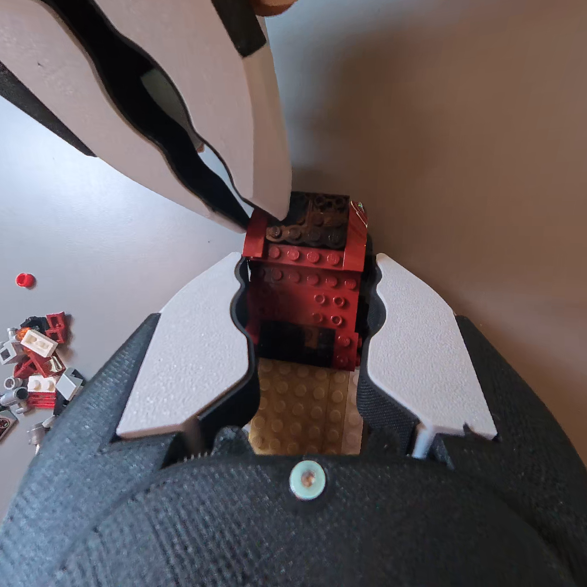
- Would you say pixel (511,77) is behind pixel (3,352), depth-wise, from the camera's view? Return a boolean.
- false
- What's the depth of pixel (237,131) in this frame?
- Somewhere near 85 mm.
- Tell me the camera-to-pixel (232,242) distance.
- Maybe 163 mm.
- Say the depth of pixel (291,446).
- I'd estimate 131 mm.
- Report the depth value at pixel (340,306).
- It's about 123 mm away.
